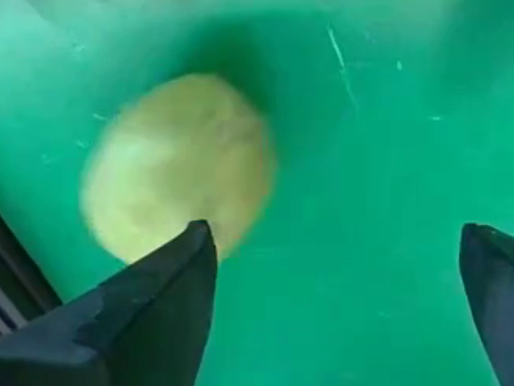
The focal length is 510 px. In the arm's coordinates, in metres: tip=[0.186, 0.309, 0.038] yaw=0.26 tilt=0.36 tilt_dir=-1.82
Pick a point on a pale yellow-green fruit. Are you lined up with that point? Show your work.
Pale yellow-green fruit: pixel (182, 166)
Spot straight below the gripper: (357, 138)
Gap right in the image ≈ -0.041 m
Gap up in the image ≈ 0.004 m
Image right, in the arm's axes = (cos(yaw), sin(yaw)) = (cos(0.26), sin(0.26)) = (0.966, 0.257)
Image up, in the arm's axes = (-sin(yaw), cos(yaw)) = (-0.257, 0.966)
Move = gap right * image right + gap up * image up = -0.041 * (0.966, 0.257) + 0.004 * (-0.257, 0.966) = (-0.041, -0.007) m
New position = tip + move = (0.186, 0.309) + (-0.041, -0.007) = (0.145, 0.302) m
Distance to move = sqrt((-0.041)^2 + (-0.007)^2) = 0.042 m
Lined up (within 0.02 m)? 0.042 >= 0.02, so no
